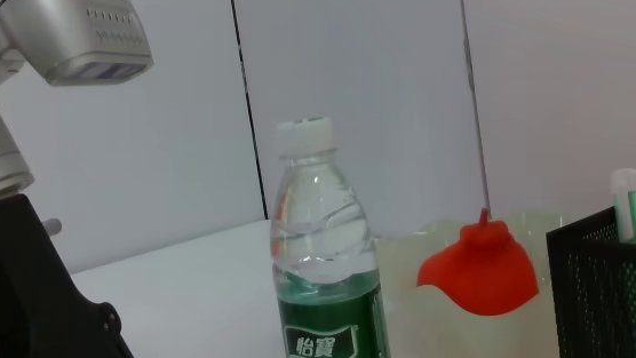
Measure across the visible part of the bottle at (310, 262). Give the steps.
Real size ≈ 5.7 cm
Opposite edges: (274, 268), (373, 253)
Apparent size = √((373 - 274)² + (268 - 253)²) = 100 px
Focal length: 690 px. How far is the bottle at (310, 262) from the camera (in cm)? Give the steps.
Distance = focal length × real size / apparent size = 690 × 5.7 / 100 = 39.3 cm
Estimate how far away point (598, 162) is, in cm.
56.5
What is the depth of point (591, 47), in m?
0.553
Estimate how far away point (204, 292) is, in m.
0.703
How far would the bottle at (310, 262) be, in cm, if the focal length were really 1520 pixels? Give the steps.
Distance = focal length × real size / apparent size = 1520 × 5.7 / 100 = 86.6 cm
